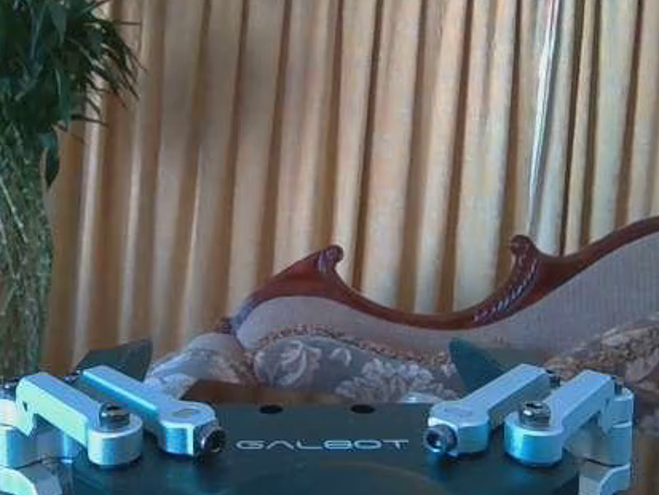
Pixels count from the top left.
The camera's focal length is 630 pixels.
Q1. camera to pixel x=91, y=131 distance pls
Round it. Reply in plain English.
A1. Depth: 2.5 m.

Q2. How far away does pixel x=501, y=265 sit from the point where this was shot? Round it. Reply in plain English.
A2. About 2.4 m from the camera.

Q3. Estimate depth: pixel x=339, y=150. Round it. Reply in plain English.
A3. 2.5 m from the camera.

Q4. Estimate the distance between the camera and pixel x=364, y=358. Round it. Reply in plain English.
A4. 1.7 m, roughly.

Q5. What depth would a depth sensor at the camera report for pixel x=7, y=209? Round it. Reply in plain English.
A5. 1.8 m, roughly.

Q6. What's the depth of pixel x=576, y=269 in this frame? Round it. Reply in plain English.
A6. Close to 1.9 m.

